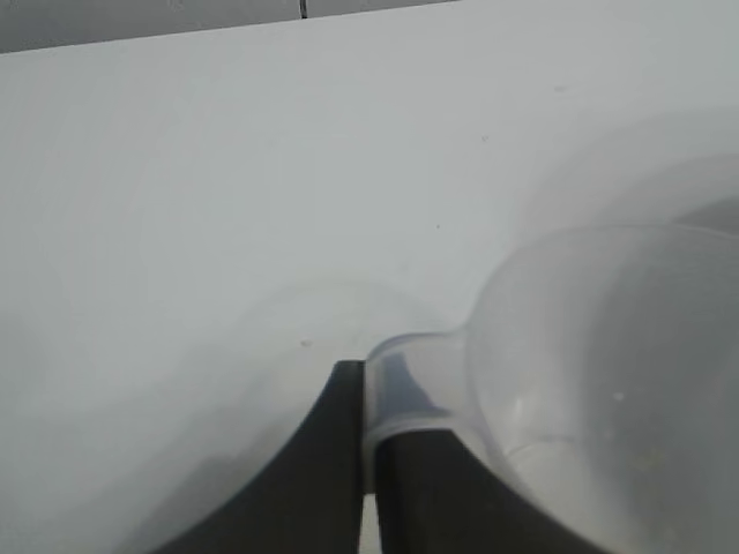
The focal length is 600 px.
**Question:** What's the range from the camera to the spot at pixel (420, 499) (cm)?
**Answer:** 7.2 centimetres.

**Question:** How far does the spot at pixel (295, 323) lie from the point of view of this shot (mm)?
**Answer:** 201 millimetres.

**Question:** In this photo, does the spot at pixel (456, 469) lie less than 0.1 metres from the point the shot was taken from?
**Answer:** Yes.

